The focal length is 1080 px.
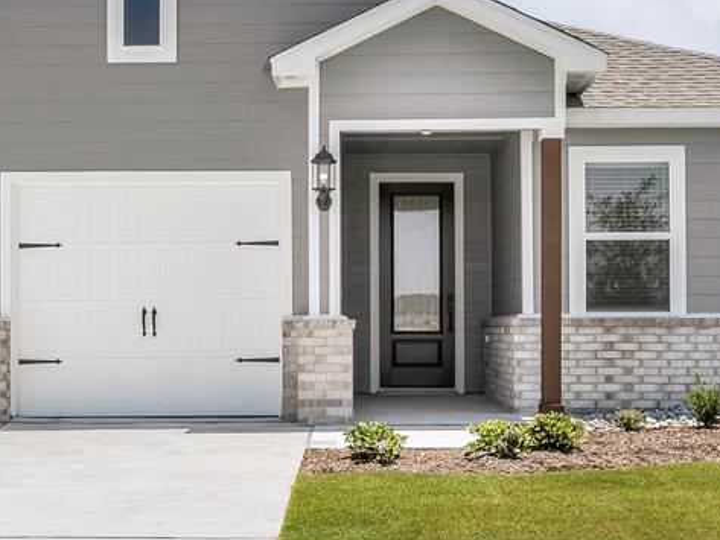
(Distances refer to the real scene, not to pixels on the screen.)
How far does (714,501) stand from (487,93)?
485 cm

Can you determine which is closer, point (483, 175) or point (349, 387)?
point (349, 387)

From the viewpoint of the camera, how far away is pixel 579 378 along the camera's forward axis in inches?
431

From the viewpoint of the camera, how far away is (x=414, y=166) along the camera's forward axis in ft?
42.0

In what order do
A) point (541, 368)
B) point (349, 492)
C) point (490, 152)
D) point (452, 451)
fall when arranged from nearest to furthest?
point (349, 492), point (452, 451), point (541, 368), point (490, 152)

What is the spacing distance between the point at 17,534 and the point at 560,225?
594 cm

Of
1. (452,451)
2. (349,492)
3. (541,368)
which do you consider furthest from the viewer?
(541,368)

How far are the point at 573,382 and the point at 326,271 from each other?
2.71 m

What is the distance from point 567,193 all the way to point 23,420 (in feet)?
19.5

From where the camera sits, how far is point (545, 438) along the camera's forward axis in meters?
8.64

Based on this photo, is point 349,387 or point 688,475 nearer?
point 688,475

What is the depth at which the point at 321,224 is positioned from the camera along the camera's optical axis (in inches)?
415

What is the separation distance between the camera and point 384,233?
42.5ft

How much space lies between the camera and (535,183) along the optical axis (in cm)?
1083

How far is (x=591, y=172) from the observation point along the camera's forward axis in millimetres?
11174

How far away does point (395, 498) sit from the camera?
6.89 metres

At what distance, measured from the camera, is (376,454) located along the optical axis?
836cm

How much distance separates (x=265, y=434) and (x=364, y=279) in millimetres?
3457

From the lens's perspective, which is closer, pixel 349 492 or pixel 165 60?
pixel 349 492

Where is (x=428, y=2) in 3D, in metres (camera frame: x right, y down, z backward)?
(0.65, -2.56, -10.36)

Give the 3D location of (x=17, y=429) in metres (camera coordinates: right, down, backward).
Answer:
(-3.28, 1.53, -10.17)

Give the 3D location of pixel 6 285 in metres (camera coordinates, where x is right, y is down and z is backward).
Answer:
(-3.55, 0.16, -10.64)

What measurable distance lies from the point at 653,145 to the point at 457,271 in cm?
281
